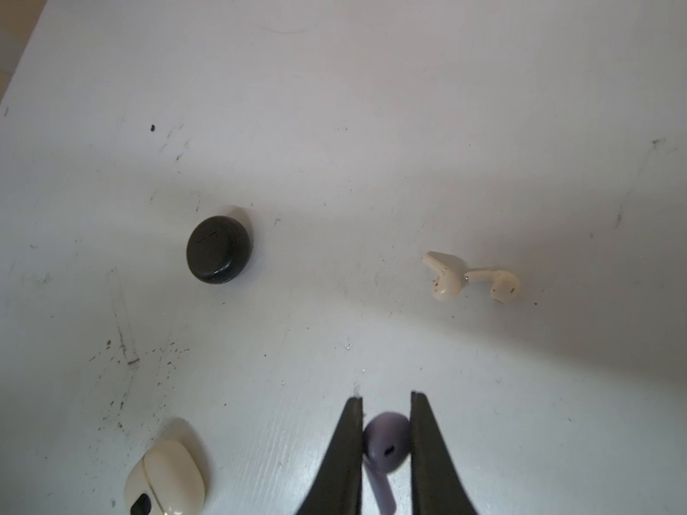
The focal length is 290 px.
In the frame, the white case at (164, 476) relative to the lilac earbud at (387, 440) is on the left.
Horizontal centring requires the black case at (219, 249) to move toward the right.
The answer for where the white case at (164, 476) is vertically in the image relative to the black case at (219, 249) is down.
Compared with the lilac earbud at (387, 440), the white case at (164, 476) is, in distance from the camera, farther.
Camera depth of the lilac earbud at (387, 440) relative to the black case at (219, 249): closer.
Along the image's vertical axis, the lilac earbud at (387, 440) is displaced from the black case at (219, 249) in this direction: down.
